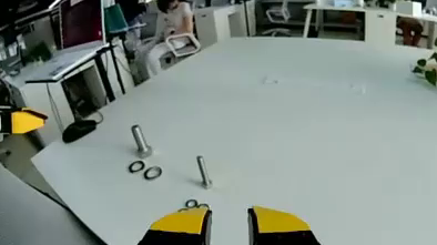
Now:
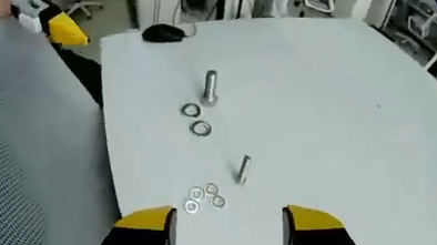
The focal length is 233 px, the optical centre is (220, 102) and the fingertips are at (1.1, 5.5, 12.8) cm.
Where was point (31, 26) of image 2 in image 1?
out of view
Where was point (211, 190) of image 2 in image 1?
[191, 204]
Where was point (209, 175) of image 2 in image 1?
[182, 197]
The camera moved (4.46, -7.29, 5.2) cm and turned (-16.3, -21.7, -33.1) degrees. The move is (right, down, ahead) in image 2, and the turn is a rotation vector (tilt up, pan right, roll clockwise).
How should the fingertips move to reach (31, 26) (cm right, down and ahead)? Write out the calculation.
Match in image 1: out of view, so can't triangulate
Depth ~ 17.6 cm
Right of the camera ~ -20.0 cm
Down from the camera ~ -8.1 cm
From the fingertips = (right, down, depth) - fingertips = (-20.0, -8.1, 17.6) - (1.1, 5.5, 12.8) = (-21.1, -13.6, 4.8) cm
Between the fingers? no
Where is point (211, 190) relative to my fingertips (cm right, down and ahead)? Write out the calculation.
Match in image 1: (191, 204)
Lens distortion: small
Corrected for the turn = (191, 204) rotated by (16.3, 21.7, 33.1) degrees = (246, 129)
Parallax in y = 129 - 190 = -61 px
Pixels from centre = 129 - 102 = 27 px
Depth = (focal length * move down - pixels from centre * move ahead) / parallax = (233 * (-7.29) - 27 * 5.2) / (-61) = (-1698.57 - 140.4) / (-61) = -1838.97 / (-61) = 30.1 cm
Right of the camera ~ -1.3 cm
Down from the camera ~ 11.9 cm
From the fingertips = (right, down, depth) - fingertips = (-1.3, 11.9, 30.1) - (1.1, 5.5, 12.8) = (-2.4, 6.4, 17.3) cm
Between the fingers? no
